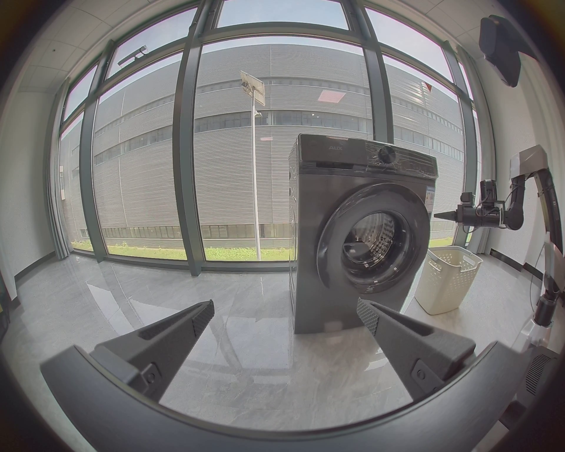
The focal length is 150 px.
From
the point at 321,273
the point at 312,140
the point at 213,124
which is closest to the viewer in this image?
the point at 312,140

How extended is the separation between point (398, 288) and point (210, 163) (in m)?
1.356

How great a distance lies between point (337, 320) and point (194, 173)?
1.290 metres

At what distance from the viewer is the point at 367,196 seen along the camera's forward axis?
0.449 meters

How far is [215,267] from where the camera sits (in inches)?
45.28

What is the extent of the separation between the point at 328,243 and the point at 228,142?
0.968m

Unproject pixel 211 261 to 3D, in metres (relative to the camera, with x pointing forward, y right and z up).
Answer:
(1.205, -0.598, -0.305)

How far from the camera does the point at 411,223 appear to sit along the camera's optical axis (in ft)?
1.596

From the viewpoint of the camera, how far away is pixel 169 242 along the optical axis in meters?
1.155

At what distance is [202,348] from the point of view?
0.526 meters

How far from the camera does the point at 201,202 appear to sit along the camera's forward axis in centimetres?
107.8

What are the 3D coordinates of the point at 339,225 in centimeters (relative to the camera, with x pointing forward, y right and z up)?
(46.8, 18.3, 0.1)

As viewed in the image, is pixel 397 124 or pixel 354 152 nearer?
pixel 354 152

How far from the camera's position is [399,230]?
507 mm

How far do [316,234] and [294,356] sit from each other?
53.1cm

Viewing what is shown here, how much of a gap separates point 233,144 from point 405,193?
1045mm

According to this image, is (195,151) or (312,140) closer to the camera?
(312,140)

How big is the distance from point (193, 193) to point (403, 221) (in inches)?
49.80

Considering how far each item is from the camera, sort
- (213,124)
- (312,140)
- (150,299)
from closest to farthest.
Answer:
(312,140)
(150,299)
(213,124)

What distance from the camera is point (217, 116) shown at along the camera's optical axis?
907mm

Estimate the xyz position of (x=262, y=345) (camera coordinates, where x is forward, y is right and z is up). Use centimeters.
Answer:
(57.4, -8.8, -54.0)

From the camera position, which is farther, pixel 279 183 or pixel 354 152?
pixel 279 183

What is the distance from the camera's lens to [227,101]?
0.879m
